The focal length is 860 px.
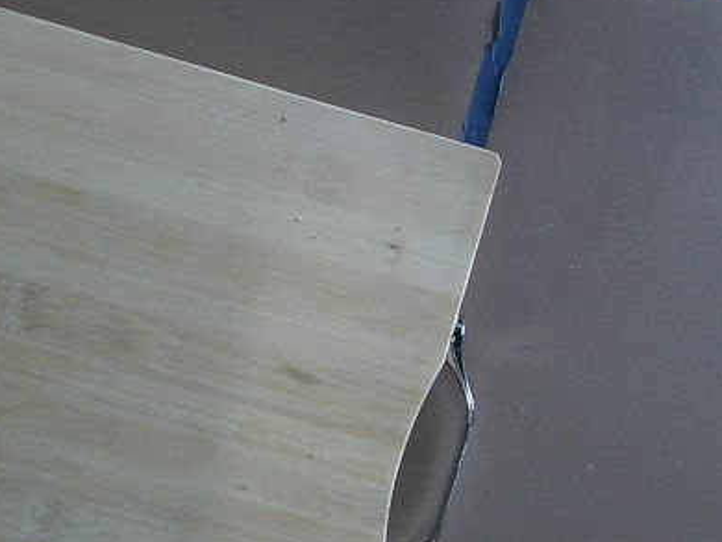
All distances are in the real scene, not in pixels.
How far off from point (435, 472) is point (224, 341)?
9.8 centimetres

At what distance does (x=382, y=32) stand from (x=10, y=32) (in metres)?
0.137

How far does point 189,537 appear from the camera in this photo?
0.329 meters

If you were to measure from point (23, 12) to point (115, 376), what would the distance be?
14.2cm

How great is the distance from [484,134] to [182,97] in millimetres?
115

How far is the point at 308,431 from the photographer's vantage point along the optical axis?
0.326 m

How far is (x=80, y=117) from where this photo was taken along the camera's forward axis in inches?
12.43

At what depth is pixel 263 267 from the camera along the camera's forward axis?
32.0 centimetres

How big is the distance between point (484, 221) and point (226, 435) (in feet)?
0.413

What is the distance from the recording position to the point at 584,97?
1.071 feet

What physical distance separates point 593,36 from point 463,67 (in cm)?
5.1

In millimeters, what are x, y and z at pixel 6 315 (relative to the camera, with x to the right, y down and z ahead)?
(-131, 16, 321)

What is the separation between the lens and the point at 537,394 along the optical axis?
0.337 metres

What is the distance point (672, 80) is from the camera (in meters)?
0.326

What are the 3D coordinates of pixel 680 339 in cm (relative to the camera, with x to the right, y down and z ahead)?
(12.6, 2.7, 33.6)

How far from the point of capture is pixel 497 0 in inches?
12.71

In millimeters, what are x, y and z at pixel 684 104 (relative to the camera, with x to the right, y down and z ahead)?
(125, -65, 327)

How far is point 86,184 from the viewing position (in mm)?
317

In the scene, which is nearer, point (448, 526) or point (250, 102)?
point (250, 102)
